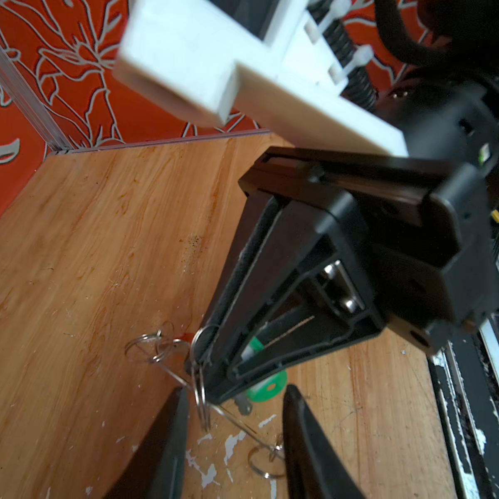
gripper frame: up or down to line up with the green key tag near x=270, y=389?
Down.
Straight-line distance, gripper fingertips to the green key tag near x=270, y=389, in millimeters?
About 51 millimeters.
